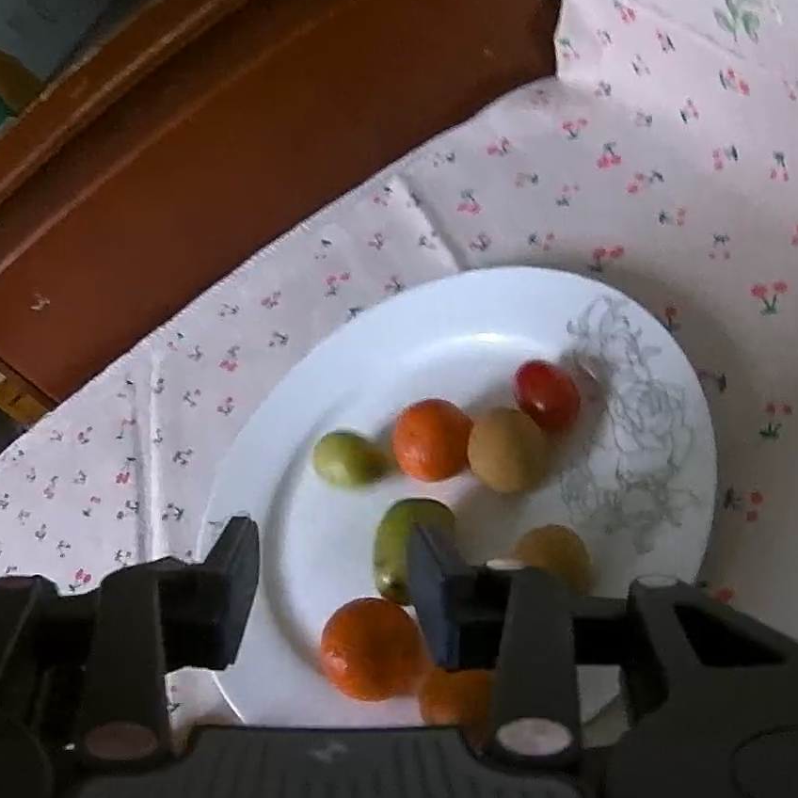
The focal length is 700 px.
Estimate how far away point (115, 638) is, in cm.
7.5
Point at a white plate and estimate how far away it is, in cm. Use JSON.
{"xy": [636, 478], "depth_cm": 20.1}
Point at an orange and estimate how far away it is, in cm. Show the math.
Location: (432, 432)
Edges: (426, 481), (436, 399)
Size in pixels = √((436 - 426)² + (481 - 399)²) = 83 px
True size ≈ 2.9 cm
Distance = focal length · true size / size in pixels = 700 · 2.9 / 83 = 24.5 cm
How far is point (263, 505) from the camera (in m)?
0.289
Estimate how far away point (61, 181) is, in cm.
37.1
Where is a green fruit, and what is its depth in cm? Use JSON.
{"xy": [348, 461], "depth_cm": 26.0}
